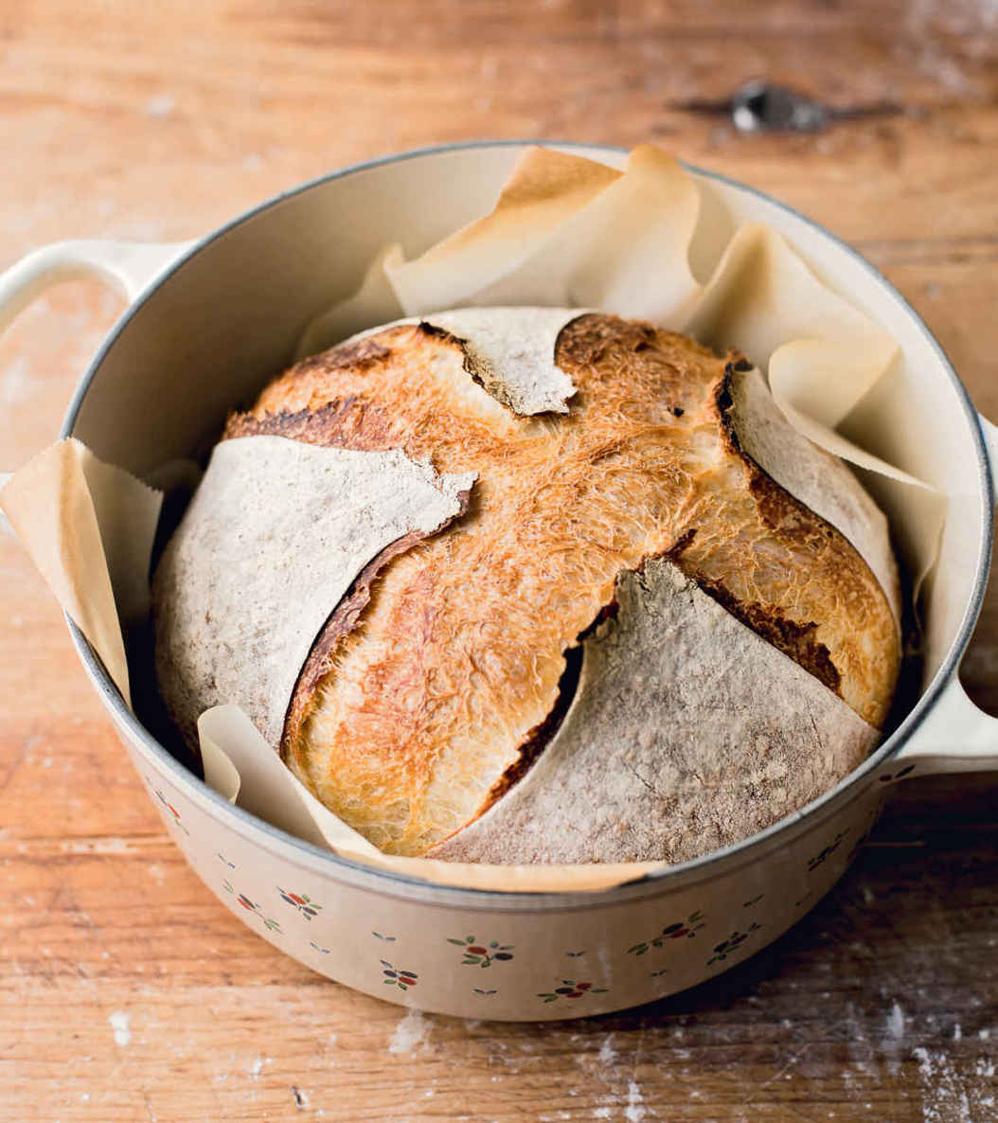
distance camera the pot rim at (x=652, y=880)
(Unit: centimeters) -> 49.0 cm
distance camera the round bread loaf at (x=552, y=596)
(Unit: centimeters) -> 54.6 cm
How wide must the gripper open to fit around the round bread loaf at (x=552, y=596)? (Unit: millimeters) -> 213 mm
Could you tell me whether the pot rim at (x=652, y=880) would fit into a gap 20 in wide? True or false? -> true
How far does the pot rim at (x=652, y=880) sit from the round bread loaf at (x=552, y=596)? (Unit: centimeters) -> 9.4 cm
